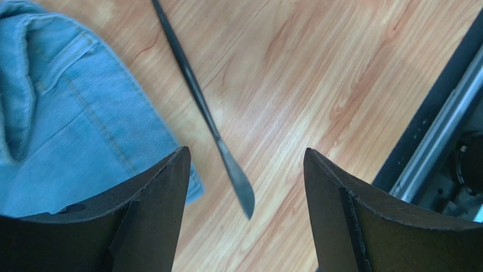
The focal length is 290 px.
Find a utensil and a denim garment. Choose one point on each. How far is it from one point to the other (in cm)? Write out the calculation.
Utensil: at (241, 183), depth ≈ 26.6 cm
Denim garment: at (70, 132), depth ≈ 20.8 cm
Gap across the image ≈ 13.2 cm
Depth gap = 26.6 - 20.8 = 5.8 cm
Total distance = sqrt(gap across the image^2 + depth gap^2) = sqrt(13.2^2 + 5.8^2) = 14.4 cm
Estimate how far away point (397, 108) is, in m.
0.30
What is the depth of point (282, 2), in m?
0.27
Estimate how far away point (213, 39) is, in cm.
26.0
